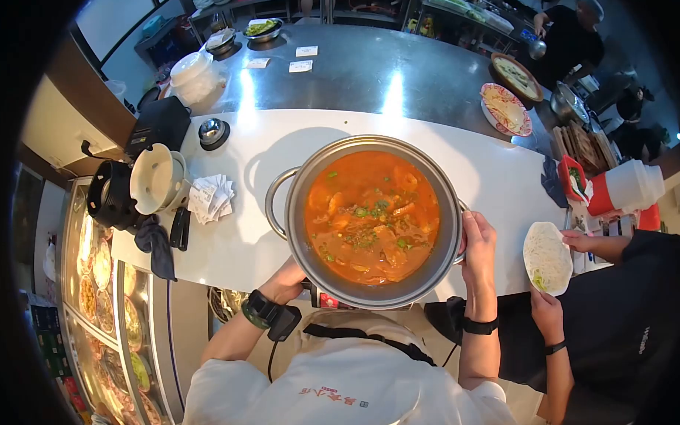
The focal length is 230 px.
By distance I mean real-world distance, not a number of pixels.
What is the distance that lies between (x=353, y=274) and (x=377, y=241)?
0.06m

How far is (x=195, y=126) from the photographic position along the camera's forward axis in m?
0.55

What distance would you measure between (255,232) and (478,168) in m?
0.80

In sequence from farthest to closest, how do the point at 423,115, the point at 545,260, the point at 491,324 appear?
the point at 423,115 → the point at 545,260 → the point at 491,324

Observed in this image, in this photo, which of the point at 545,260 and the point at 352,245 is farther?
the point at 545,260

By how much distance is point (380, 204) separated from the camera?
34.8 centimetres

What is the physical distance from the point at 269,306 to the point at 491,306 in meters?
0.36

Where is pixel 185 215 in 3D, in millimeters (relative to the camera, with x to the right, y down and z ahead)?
(-375, 3, 459)

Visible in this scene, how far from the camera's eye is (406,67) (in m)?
0.66

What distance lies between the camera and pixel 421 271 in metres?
0.32

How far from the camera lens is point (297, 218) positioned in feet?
1.05

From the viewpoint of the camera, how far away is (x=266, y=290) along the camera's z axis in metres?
0.34

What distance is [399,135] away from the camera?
582 mm

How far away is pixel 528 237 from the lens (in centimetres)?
42.0

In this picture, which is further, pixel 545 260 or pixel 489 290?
pixel 545 260

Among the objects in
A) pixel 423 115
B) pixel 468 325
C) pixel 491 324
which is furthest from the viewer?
pixel 423 115

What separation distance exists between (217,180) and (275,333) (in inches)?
13.92

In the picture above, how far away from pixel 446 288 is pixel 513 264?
22.9 centimetres

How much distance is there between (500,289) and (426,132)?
47.4cm

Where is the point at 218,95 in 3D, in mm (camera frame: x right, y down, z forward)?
(-418, -397, 620)

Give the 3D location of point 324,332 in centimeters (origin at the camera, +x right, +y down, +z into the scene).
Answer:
(-3.4, 24.7, 42.0)

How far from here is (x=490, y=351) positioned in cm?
26.5
